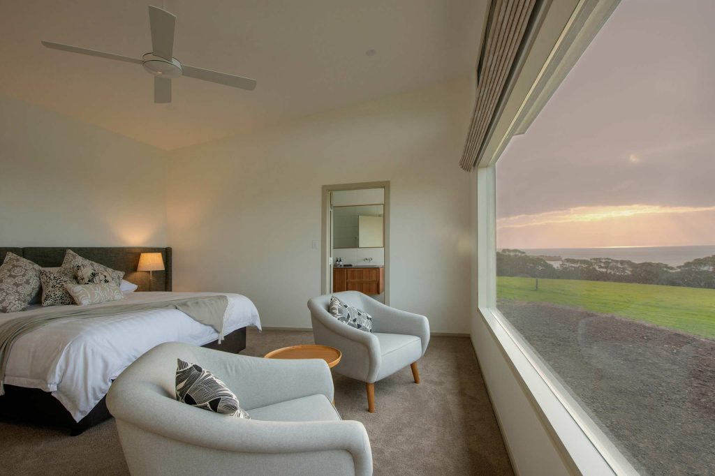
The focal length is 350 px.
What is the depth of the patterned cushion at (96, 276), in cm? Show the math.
Endpoints: (76, 278), (112, 278)
Real size ≈ 36.6 cm
Size in pixels = 112 - 76 = 36 px
Depth = focal length * real size / size in pixels = 350 * 36.6 / 36 = 355.8 cm
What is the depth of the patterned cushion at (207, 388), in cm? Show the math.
Endpoints: (174, 388), (248, 413)
Real size ≈ 25.1 cm
Size in pixels = sqrt((248 - 174)^2 + (413 - 388)^2) = 78 px
Depth = focal length * real size / size in pixels = 350 * 25.1 / 78 = 112.6 cm
